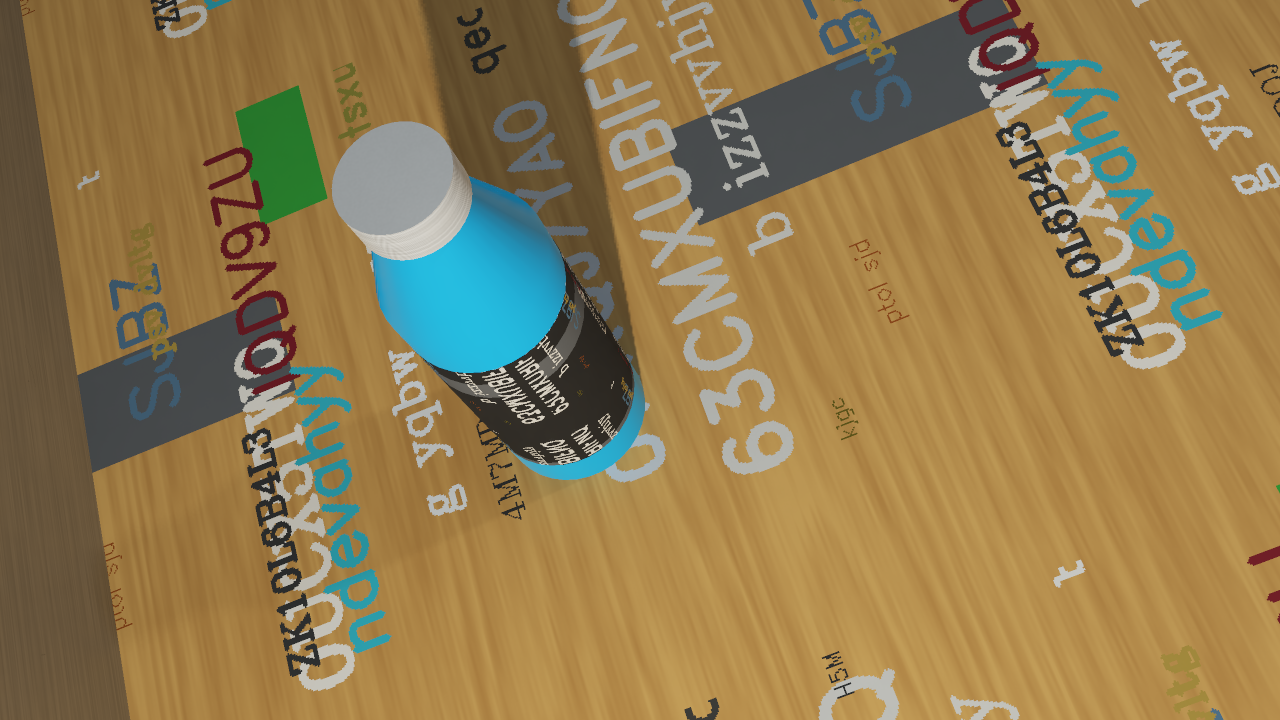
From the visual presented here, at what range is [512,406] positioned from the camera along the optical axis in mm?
406

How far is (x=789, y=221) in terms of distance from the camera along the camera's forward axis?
1.586 feet

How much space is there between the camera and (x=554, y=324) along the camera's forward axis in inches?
15.15

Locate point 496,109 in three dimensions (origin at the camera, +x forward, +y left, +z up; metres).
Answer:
(0.529, 0.052, 0.091)

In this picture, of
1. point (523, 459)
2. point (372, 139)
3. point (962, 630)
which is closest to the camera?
point (372, 139)

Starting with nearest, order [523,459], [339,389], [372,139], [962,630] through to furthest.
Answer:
[372,139] < [962,630] < [523,459] < [339,389]

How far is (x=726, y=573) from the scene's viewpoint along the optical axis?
44.2 cm

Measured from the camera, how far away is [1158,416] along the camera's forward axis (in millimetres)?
430

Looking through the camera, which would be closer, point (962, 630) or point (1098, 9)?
point (962, 630)

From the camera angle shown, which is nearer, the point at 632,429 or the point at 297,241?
the point at 632,429

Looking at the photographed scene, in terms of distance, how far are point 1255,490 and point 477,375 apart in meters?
0.223

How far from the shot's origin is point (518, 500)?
1.535 feet

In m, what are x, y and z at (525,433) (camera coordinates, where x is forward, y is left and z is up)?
(0.427, 0.033, -0.021)

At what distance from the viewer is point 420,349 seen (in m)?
0.377

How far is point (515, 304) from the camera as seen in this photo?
1.202 ft

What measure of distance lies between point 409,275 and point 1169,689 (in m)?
0.235

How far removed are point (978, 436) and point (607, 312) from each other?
12.8 centimetres

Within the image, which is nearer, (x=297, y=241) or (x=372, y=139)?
(x=372, y=139)

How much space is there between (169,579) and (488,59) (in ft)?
0.710

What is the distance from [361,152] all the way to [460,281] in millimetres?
39

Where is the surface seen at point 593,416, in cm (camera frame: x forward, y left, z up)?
(43.3, 1.4, -1.7)

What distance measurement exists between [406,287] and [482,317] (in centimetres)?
2.0

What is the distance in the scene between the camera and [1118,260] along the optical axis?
1.481ft
